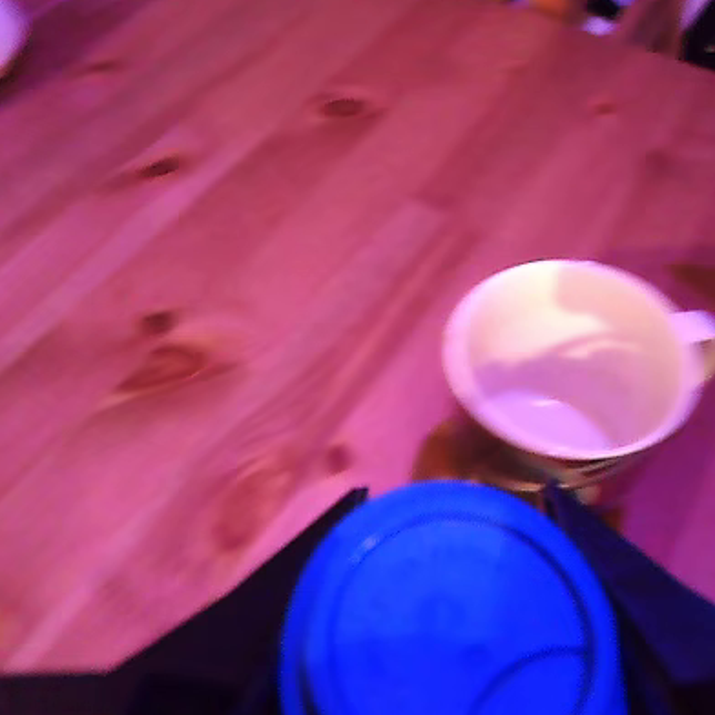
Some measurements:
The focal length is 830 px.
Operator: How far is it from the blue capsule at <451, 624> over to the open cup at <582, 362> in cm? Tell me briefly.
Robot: Around 25.2 centimetres.
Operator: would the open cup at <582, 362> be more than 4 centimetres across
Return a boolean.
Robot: true
